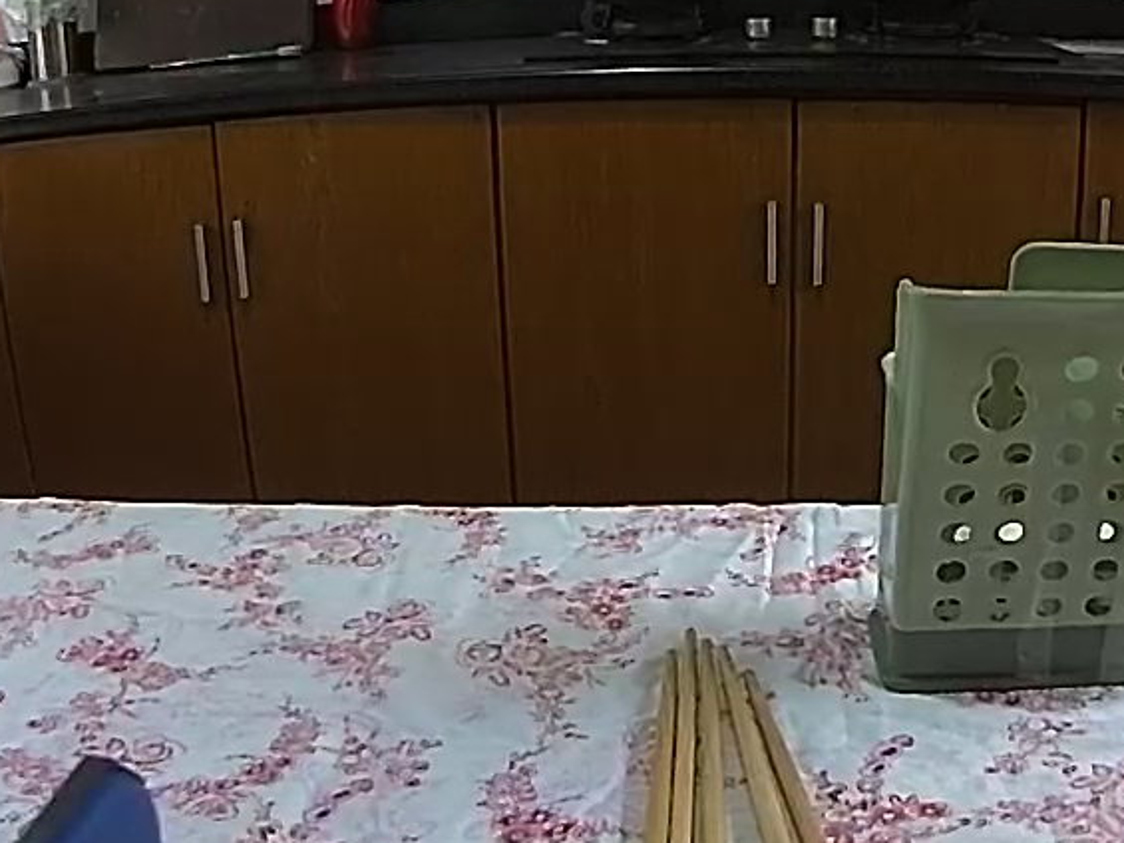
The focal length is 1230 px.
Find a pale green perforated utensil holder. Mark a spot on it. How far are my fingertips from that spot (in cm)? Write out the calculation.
Where the fingertips would meet: at (666, 752), depth ≈ 13.1 cm
Pale green perforated utensil holder: at (1079, 422), depth ≈ 37.2 cm
Forward = object depth − fingertip depth = 37.2 − 13.1 = 24.1 cm
Right of the fingertips ≈ 13.0 cm
Down from the fingertips ≈ -3.8 cm
Straight-line distance = √(forward² + right² + down²) = √(24.1² + 13.0² + (-3.8)²) = 27.6 cm
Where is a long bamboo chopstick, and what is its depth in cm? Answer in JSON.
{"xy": [659, 782], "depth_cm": 36.1}
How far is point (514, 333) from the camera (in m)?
1.583
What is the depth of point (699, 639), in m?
0.446
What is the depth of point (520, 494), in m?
1.664
